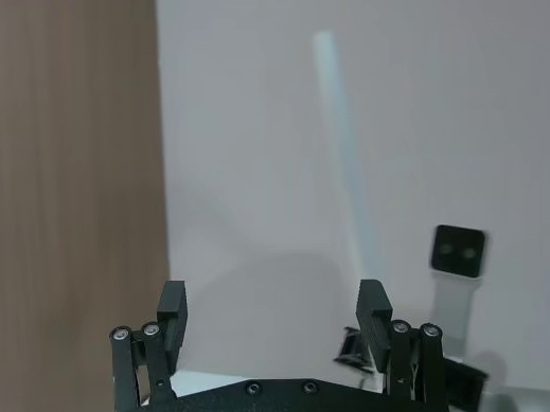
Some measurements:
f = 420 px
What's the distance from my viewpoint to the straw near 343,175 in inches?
Maybe 28.6 inches.
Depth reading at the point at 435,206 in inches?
27.2 inches.
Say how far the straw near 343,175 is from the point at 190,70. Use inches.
Somewhere around 13.6 inches.
